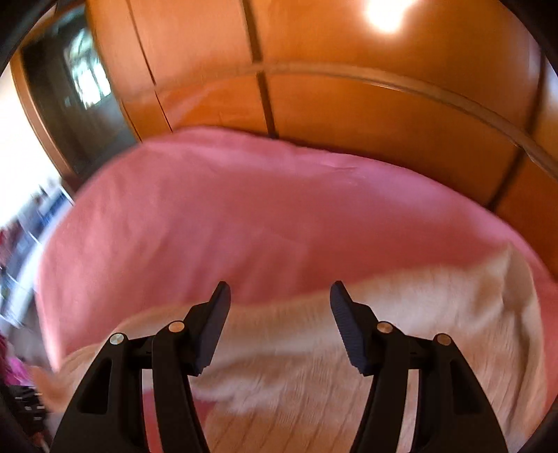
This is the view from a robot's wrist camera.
Pixel 230,355 is at a depth of 14.0cm.
In this image, the depth of pixel 404,89 is roughly 15.3cm.
From the camera's viewpoint, the closer of pixel 358,148 and pixel 136,131 is pixel 358,148.
In the real scene, pixel 136,131 and pixel 302,354 are separated by 76.8cm, point to point.
